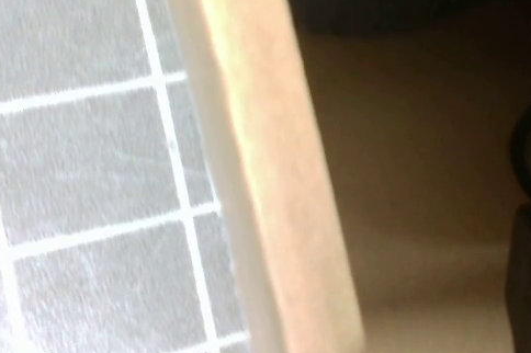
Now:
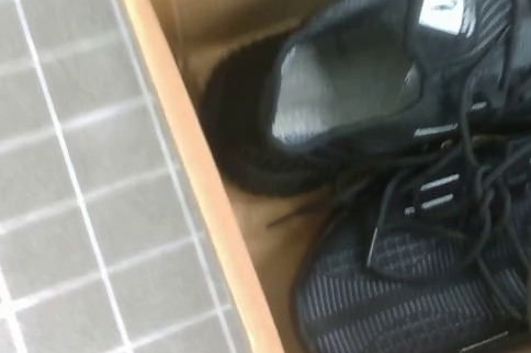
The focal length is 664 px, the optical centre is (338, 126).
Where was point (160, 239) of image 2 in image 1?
[91, 74]
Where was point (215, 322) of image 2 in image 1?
[176, 237]
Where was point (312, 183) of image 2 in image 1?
[392, 17]
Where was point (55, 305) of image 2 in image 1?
out of view
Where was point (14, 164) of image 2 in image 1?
out of view
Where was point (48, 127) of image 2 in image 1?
out of view
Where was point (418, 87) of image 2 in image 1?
out of view
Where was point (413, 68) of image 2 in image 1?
out of view
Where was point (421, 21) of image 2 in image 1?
out of view
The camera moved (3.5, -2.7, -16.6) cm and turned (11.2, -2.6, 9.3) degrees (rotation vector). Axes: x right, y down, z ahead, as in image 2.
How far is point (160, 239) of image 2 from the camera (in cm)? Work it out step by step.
In image 1: (91, 74)
Lens distortion: small
Without the rotation = (91, 74) rotated by (-11.2, 2.6, -9.3) degrees = (128, 242)
Disparity in x = 128 - 160 = -32 px
Pixels from centre = 128 - 338 = -210 px
Depth = (focal length * move right - pixels from centre * move ahead) / disparity = (664 * 3.5 - (-210) * (-16.6)) / (-32) = (2324 - 3486) / (-32) = -1162 / (-32) = 36.3 cm
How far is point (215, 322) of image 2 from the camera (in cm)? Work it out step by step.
In image 1: (176, 237)
Lens distortion: small
Without the rotation = (176, 237) rotated by (-11.2, 2.6, -9.3) degrees = (231, 399)
Disparity in y = 399 - 322 = 77 px
Pixels from centre = 399 - 126 = 273 px
Depth = (focal length * move down - pixels from centre * move ahead) / disparity = (664 * (-2.7) - 273 * (-16.6)) / 77 = (-1792.8 - (-4531.8)) / 77 = 2739 / 77 = 35.6 cm
